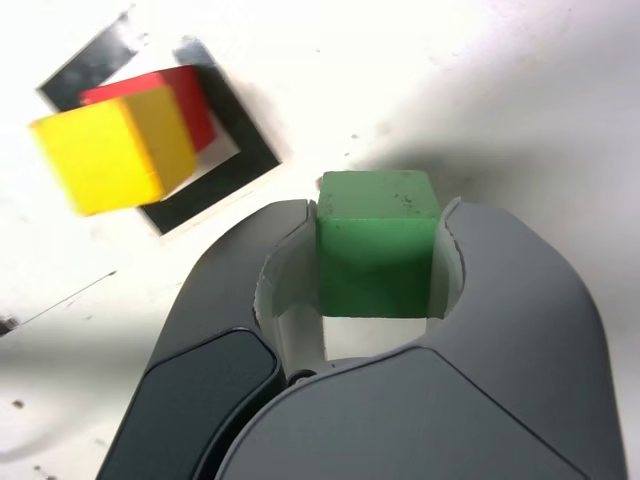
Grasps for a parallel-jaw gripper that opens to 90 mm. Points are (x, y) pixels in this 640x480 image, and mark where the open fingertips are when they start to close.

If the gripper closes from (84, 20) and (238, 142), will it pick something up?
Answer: No

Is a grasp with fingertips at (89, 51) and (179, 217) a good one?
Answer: Yes

